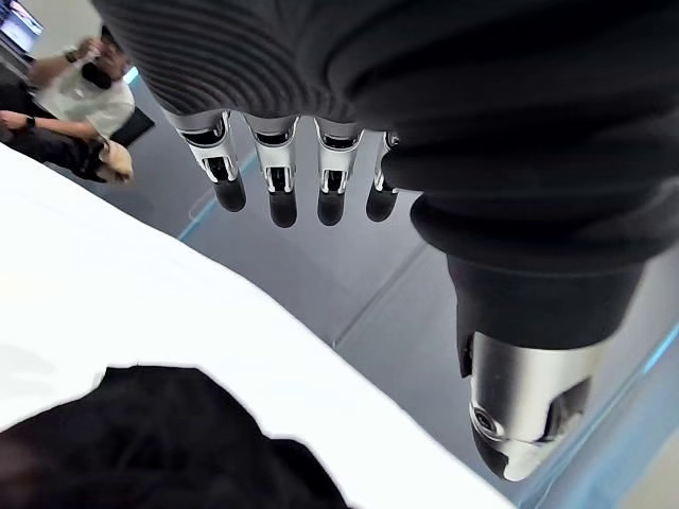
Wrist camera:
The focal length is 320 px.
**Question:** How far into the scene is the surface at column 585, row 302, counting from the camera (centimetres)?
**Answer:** I'd say 5.8 centimetres.

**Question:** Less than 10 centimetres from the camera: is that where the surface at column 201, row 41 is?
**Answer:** yes

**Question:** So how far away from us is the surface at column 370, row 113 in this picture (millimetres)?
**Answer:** About 62 millimetres from the camera.

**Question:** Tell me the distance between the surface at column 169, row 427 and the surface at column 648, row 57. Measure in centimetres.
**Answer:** It's about 20.2 centimetres.

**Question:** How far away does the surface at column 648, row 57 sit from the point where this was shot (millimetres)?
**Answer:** 35 millimetres or so.

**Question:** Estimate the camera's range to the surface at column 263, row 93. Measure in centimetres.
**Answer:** 8.3 centimetres.

